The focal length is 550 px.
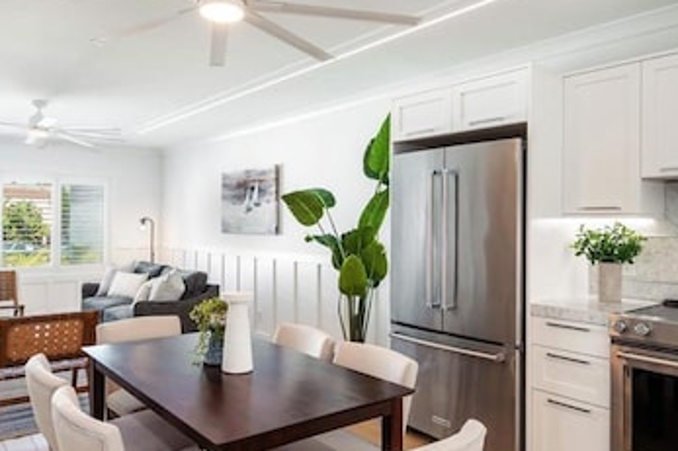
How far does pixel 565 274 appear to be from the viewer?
3547 millimetres

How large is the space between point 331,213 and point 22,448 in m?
3.13

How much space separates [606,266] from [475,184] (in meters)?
0.87

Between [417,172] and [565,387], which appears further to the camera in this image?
[417,172]

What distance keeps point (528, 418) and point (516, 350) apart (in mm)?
398

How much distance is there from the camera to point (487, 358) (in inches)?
130

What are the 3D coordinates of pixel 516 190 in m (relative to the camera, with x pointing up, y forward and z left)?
(0.20, 3.21, -1.00)

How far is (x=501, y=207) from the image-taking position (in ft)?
10.7

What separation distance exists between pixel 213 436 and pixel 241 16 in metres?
1.56

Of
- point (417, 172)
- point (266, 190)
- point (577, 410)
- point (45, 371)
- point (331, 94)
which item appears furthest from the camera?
point (266, 190)

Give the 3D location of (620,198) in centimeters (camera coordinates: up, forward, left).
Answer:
(15, 313, -152)

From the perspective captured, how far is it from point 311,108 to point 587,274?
3033 mm

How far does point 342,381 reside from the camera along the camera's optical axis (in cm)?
222

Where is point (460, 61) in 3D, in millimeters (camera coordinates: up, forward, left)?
(1212, 4110, -875)

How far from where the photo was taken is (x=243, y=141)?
6686 millimetres

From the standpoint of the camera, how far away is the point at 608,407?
2938 mm

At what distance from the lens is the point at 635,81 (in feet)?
10.0

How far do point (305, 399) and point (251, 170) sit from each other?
15.5ft

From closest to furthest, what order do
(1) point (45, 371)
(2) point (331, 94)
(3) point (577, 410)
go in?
(1) point (45, 371) → (3) point (577, 410) → (2) point (331, 94)

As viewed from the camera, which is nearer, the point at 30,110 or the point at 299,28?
the point at 299,28

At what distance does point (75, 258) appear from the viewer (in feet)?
25.8

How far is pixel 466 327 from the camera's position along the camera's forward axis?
3.43m
